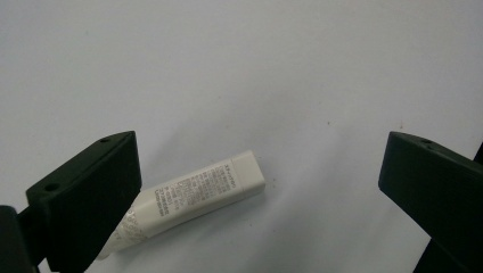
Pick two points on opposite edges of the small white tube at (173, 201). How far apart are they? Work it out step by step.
True span ≈ 2.1 cm
Edge pixels: (166, 183), (182, 222)
Apparent span = √((182 - 166)² + (222 - 183)²) = 42 px
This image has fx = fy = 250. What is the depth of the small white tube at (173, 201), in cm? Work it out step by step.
Distance = focal length · true span / apparent span = 250 · 2.1 / 42 = 12.5 cm
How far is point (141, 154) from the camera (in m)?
0.155
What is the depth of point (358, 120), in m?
0.152
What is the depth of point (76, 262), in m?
0.060
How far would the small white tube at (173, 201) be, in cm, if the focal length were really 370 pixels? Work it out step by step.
Distance = focal length · true span / apparent span = 370 · 2.1 / 42 = 18.5 cm
